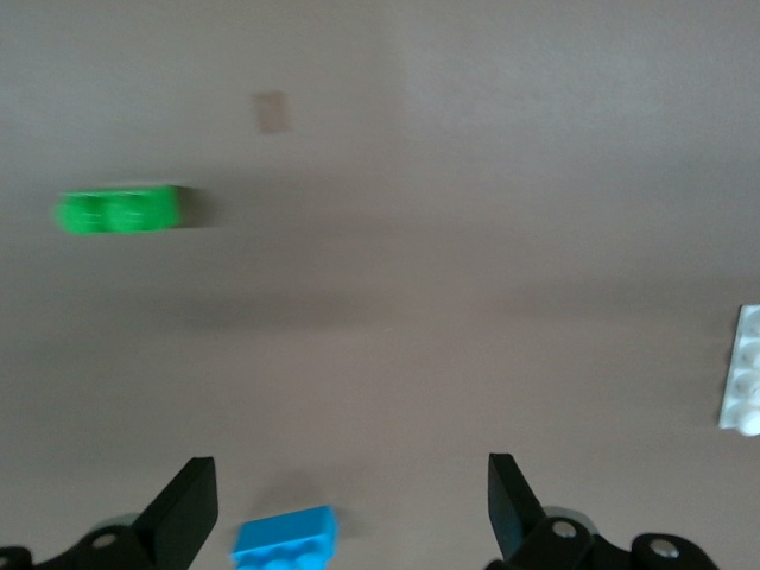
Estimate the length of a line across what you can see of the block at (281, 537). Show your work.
Physical size ≈ 10.0 cm
Edge pixels: (239, 537), (336, 537)
Apparent size = 336 − 239 = 97 px
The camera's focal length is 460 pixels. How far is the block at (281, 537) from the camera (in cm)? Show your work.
Depth = focal length × physical size / apparent size = 460 × 10.0 / 97 = 47.4 cm
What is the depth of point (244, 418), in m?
0.442
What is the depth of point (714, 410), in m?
0.446
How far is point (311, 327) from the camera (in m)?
0.410
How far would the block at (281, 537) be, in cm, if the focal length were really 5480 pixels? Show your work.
Depth = focal length × physical size / apparent size = 5480 × 10.0 / 97 = 564.9 cm
